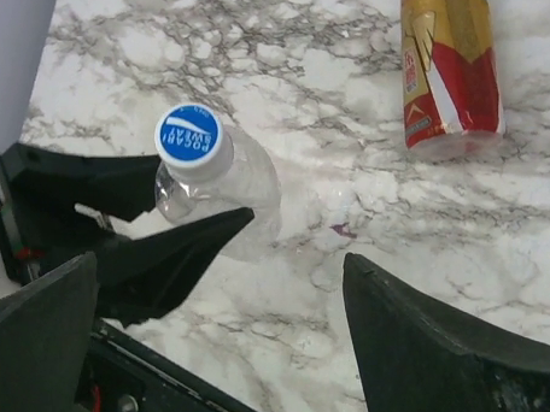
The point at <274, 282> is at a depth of 49.7 centimetres.
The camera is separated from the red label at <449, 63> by 37.3 centimetres.
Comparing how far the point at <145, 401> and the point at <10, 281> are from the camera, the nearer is the point at <10, 281>.
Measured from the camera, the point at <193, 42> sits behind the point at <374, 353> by 45.0 centimetres.
